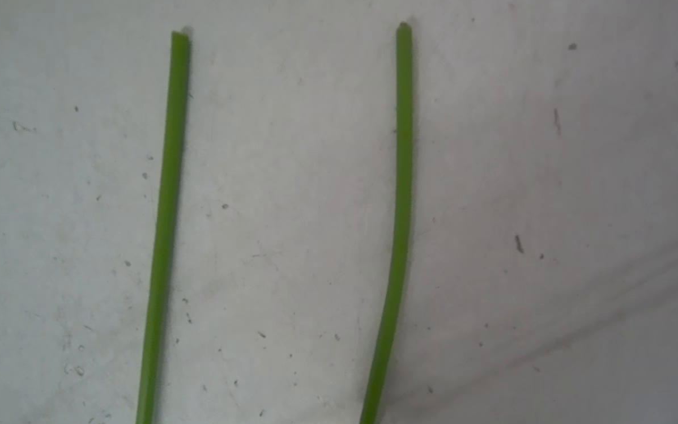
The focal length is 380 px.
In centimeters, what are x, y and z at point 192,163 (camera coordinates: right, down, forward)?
(-4.8, -1.4, 13.7)

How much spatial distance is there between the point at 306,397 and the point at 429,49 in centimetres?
10.6

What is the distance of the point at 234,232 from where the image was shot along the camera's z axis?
13.0 centimetres

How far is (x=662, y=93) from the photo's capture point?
93 mm

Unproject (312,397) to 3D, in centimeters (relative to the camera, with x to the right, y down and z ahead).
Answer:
(-0.8, 5.6, 11.9)

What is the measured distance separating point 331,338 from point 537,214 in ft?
0.23

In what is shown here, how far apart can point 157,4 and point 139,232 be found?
0.07 metres

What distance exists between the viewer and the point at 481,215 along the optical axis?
105mm

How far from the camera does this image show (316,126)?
123mm

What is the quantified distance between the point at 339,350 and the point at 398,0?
0.10 metres

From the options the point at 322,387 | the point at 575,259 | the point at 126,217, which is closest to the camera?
the point at 575,259

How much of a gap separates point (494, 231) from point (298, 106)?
69mm

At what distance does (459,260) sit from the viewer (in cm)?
10.7

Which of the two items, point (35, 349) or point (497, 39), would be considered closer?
point (497, 39)

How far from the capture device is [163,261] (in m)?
0.14

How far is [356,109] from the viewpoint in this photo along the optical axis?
0.391ft

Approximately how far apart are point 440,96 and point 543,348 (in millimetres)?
73

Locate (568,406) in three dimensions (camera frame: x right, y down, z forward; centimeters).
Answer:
(6.5, 5.1, 9.4)

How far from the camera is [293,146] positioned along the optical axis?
0.411 feet

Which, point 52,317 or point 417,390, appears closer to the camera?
point 417,390

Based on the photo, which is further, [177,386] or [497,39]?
[177,386]

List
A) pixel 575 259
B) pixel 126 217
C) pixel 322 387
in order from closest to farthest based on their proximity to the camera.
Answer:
pixel 575 259 → pixel 322 387 → pixel 126 217

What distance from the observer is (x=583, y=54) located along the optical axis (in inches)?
3.92
